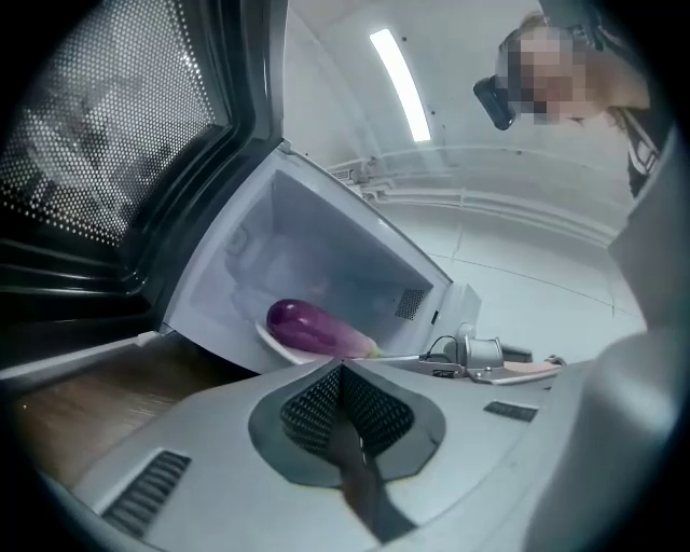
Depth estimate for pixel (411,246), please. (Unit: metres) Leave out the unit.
0.223

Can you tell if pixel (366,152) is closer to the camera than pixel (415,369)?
No.

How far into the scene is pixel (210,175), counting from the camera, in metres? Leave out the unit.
0.093

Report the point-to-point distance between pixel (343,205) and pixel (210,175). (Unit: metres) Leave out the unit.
0.137

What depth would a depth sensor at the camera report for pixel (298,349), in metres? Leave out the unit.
0.145

